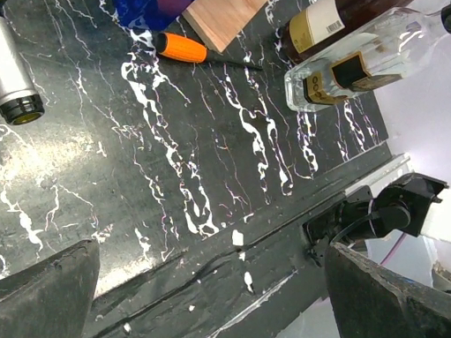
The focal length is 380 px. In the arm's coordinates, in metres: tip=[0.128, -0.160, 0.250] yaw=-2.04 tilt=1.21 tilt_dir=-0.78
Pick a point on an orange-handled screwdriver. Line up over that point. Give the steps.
Orange-handled screwdriver: pixel (177, 48)
Going straight down, the gripper lands at: (40, 270)
Gap right in the picture: about 0.115 m
Gap up in the picture: about 0.252 m
Picture right, in the arm's axes = (cos(yaw), sin(yaw)) = (cos(-2.04), sin(-2.04)) = (-0.452, -0.892)
Picture up, in the arm's axes = (-sin(yaw), cos(yaw)) = (0.892, -0.452)
Move = gap right * picture right + gap up * picture up = 0.115 * (-0.452, -0.892) + 0.252 * (0.892, -0.452) = (0.173, -0.216) m
Goal = tip + move = (0.128, -0.160) + (0.173, -0.216) = (0.301, -0.376) m
Distance to move = sqrt(0.173^2 + (-0.216)^2) = 0.277 m
Lined up to begin with (within 0.02 m)? 0.277 >= 0.02, so no
